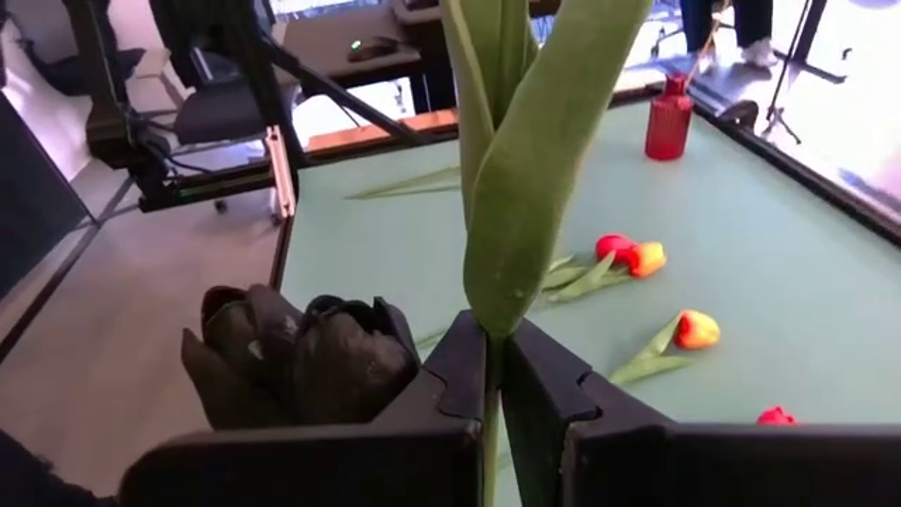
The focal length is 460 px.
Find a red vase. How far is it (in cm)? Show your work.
Position in the image: (669, 120)
Edge pixels: (662, 161), (677, 74)
Size in pixels = sqrt((677 - 662)**2 + (161 - 74)**2) = 88 px
Actual size ~ 13.0 cm
Depth = focal length * actual size / size in pixels = 460 * 13.0 / 88 = 68.0 cm
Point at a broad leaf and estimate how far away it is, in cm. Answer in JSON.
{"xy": [532, 183], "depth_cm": 8.1}
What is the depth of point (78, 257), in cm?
230.0
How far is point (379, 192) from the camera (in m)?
0.750
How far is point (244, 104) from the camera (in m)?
2.006
